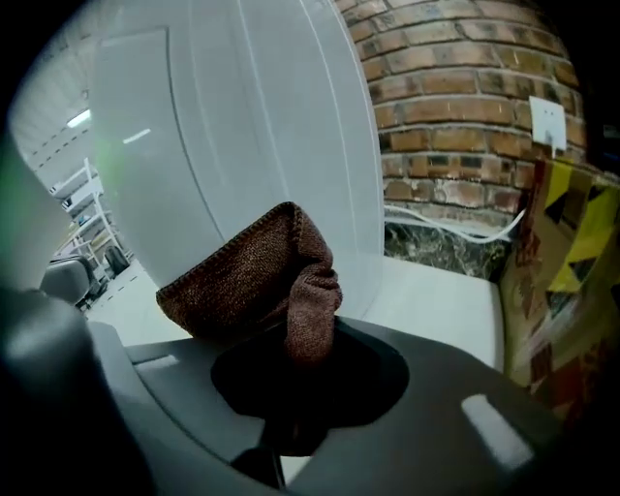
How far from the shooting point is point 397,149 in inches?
10.84

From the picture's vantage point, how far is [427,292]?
28.1 cm

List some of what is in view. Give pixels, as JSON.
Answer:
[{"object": "brown knitted cloth", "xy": [261, 281]}]

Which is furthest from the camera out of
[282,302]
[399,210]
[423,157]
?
[399,210]

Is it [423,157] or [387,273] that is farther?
[387,273]

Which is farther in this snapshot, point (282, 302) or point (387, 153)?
point (387, 153)

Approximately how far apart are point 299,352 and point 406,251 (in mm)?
404

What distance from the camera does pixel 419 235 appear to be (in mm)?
322

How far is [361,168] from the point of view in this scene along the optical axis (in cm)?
15.7

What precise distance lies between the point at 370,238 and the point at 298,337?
0.182 metres

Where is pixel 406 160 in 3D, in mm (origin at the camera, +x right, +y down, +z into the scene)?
(217, -193, 275)

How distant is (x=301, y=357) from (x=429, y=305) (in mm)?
326

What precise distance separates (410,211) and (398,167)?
0.373ft

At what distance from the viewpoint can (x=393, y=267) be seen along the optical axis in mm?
374

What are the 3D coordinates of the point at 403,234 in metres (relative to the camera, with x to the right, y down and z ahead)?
(0.244, -0.025, 0.353)

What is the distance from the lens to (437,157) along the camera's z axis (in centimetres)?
22.6

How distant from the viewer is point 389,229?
37.5cm

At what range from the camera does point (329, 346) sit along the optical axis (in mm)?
74
